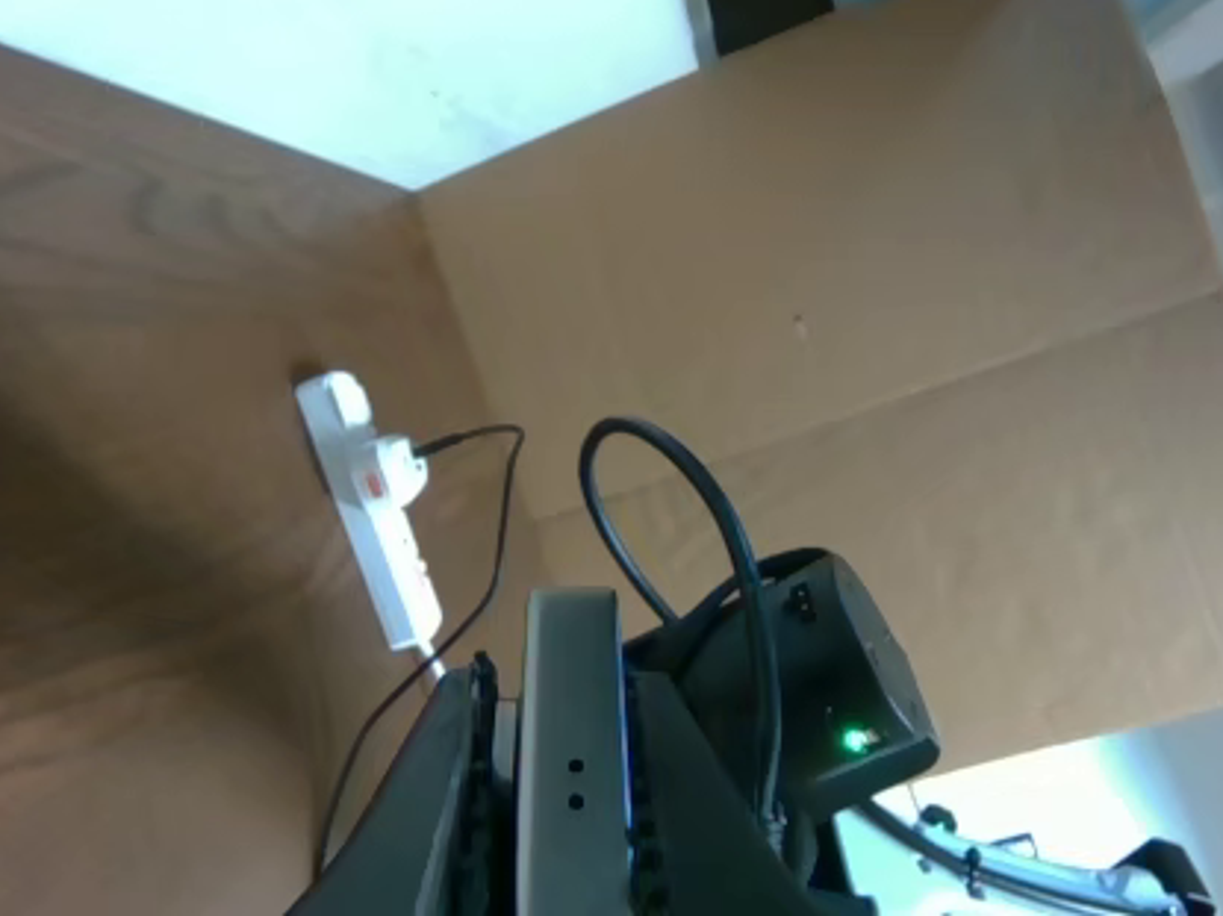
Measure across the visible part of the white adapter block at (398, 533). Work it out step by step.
True span ≈ 20.9 cm
Edge pixels: (337, 372), (436, 631)
Span in the image = sqrt((436 - 337)^2 + (631 - 372)^2) = 277 px
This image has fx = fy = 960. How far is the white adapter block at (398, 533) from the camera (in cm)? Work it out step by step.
Distance from the camera = focal length * true span / span in the image = 960 * 20.9 / 277 = 72.4 cm
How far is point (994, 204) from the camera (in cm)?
100.3
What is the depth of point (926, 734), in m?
0.26
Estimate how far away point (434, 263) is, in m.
1.14
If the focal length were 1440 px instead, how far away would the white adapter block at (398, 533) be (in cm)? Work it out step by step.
Distance from the camera = focal length * true span / span in the image = 1440 * 20.9 / 277 = 108.6 cm
